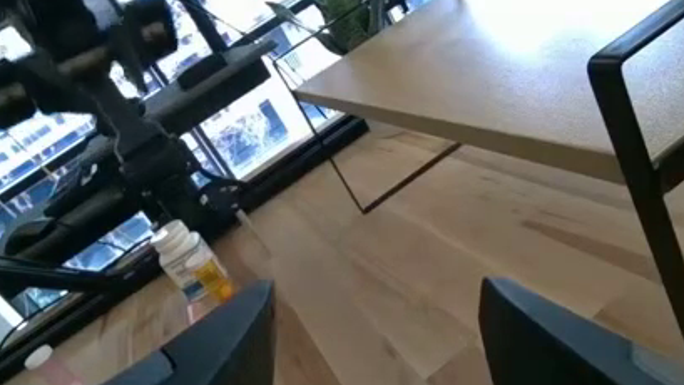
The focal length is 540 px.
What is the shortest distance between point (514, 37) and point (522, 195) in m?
0.18

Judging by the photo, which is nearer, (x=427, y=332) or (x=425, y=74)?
(x=425, y=74)

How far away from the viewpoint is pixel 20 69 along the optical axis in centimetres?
46.9

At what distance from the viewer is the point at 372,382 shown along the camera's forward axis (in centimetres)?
34.9

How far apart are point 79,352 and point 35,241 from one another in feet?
1.55

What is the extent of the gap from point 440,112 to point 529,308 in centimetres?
18.6

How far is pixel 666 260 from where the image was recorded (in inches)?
6.43

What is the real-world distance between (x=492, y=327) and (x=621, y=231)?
297mm

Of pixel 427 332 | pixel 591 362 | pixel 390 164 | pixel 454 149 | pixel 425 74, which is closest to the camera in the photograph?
pixel 591 362

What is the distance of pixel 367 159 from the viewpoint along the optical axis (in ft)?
2.27

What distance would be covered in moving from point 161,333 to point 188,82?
0.71 metres

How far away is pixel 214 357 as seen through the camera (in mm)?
70

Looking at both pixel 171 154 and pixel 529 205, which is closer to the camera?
pixel 529 205

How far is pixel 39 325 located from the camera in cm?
73.3

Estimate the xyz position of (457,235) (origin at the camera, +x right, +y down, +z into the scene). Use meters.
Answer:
(0.094, 0.035, 0.443)

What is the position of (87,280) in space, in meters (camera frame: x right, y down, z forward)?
(-0.339, 0.117, 0.714)

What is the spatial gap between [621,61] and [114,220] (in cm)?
103.1

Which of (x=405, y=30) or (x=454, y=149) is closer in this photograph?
(x=405, y=30)

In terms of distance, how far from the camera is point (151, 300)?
66.9cm

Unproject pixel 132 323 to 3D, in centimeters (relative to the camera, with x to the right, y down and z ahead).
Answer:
(-24.9, 15.6, 63.8)

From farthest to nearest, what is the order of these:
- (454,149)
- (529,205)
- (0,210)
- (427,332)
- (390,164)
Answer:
(0,210)
(390,164)
(454,149)
(529,205)
(427,332)

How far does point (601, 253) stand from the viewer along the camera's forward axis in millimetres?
344

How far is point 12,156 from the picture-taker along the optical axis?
121.61 inches
